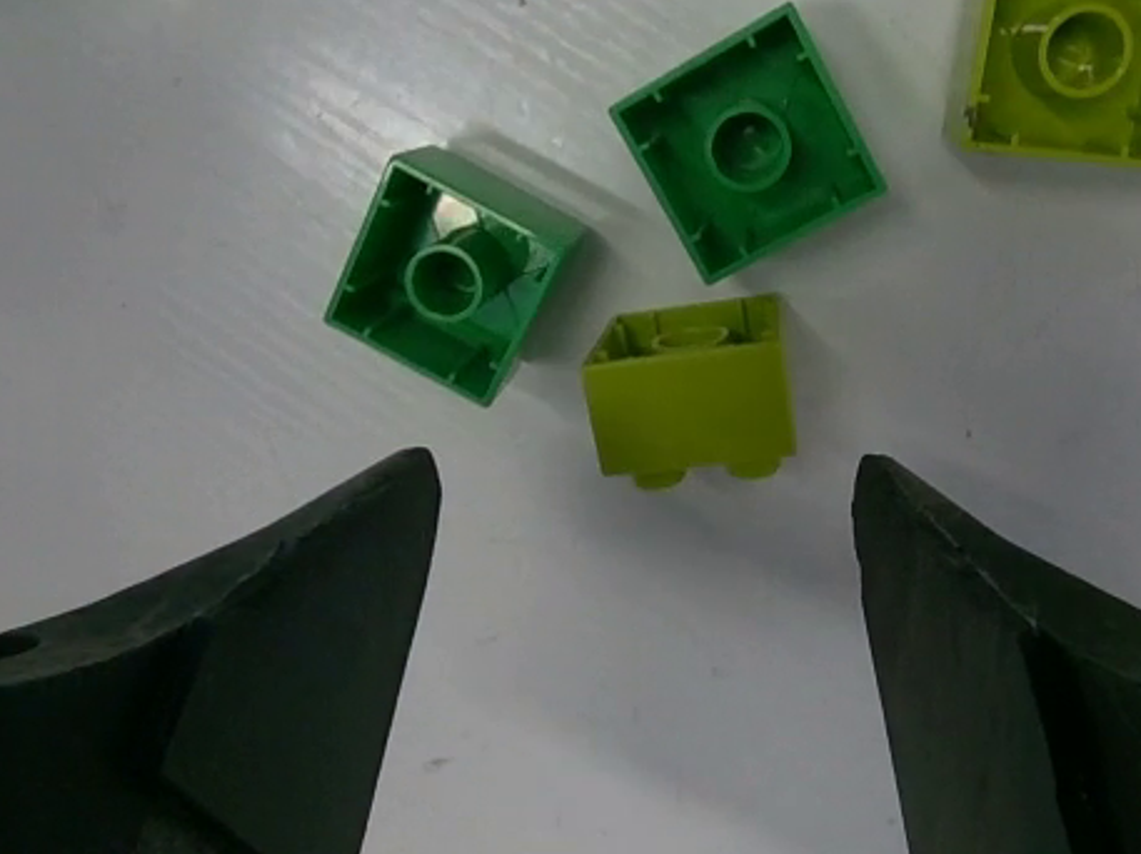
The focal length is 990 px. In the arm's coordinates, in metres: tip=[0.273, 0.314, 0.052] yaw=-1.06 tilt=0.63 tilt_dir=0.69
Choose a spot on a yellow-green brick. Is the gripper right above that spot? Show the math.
Yellow-green brick: at (692, 390)
Going straight down, the gripper lands at: (649, 456)
Gap right in the image ≈ 0.006 m
Gap up in the image ≈ 0.011 m
Image right, in the arm's axes = (cos(yaw), sin(yaw)) = (cos(-1.06), sin(-1.06)) = (0.489, -0.872)
Image up, in the arm's axes = (-sin(yaw), cos(yaw)) = (0.872, 0.489)
Move = gap right × image right + gap up × image up = 0.006 × (0.489, -0.872) + 0.011 × (0.872, 0.489) = (0.013, 0.000) m
Target = tip + move = (0.273, 0.314) + (0.013, 0.000) = (0.286, 0.314) m
Length of the move = √(0.013² + 0.000²) = 0.013 m
Lined up (within 0.02 m)? 0.013 < 0.02, so yes
